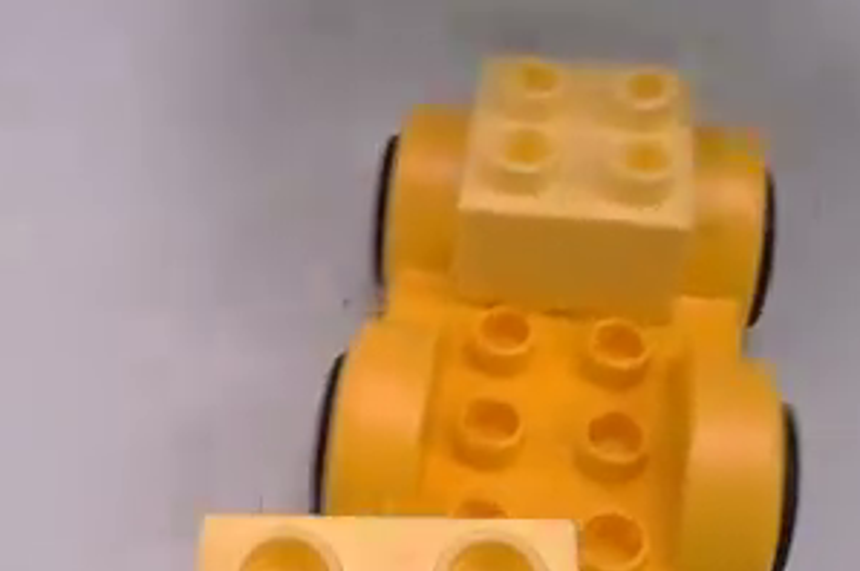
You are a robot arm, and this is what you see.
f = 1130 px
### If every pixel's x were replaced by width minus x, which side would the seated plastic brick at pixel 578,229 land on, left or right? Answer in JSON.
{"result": "left"}

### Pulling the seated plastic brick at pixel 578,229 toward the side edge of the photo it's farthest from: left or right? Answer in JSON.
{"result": "left"}

